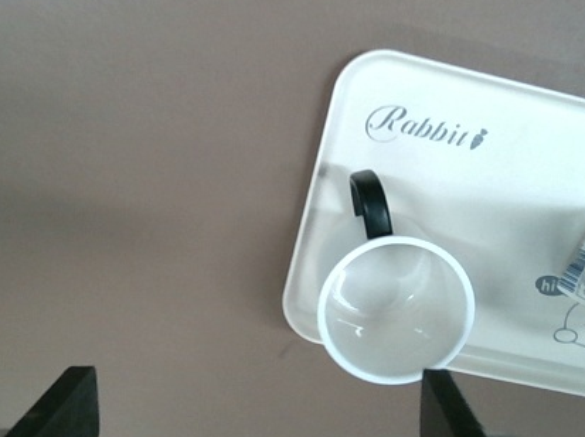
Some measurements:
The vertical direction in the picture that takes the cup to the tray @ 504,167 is up.
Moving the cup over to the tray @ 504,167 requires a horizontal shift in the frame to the right.
